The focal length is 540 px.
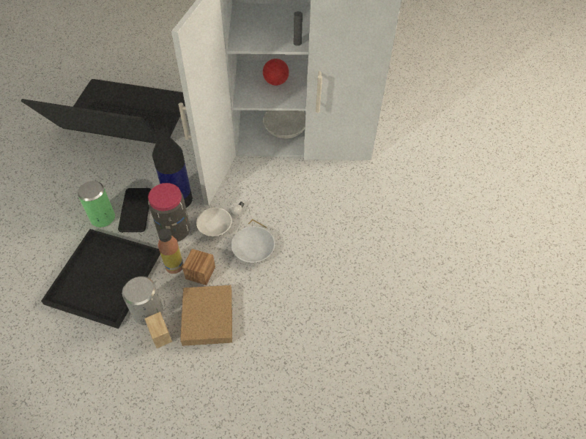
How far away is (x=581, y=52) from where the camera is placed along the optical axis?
1.942 m

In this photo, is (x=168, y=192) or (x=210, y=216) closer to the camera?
(x=168, y=192)

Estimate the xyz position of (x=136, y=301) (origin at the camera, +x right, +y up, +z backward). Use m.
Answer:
(-0.347, -0.183, -1.198)

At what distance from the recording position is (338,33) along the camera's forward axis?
1259mm

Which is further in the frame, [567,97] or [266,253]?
[567,97]

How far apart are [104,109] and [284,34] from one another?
0.682 meters

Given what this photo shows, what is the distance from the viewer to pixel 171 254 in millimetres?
1301

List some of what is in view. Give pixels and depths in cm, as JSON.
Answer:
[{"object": "phone", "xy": [134, 211], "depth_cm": 147.5}, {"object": "can", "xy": [142, 298], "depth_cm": 120.2}, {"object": "bottle", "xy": [170, 252], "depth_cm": 129.1}, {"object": "cylinder", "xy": [297, 28], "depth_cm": 129.3}]

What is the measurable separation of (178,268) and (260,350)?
0.300 metres

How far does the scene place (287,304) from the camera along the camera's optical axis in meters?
1.323

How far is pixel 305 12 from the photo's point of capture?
55.81 inches

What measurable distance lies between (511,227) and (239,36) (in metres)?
0.879

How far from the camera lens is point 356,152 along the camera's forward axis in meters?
1.581

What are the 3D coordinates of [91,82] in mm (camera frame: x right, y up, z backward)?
(-664, 454, -1786)

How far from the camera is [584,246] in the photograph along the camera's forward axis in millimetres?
1438

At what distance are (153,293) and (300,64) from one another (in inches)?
31.30

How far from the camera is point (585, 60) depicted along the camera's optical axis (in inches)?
75.36

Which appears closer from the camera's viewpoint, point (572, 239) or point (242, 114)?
point (572, 239)
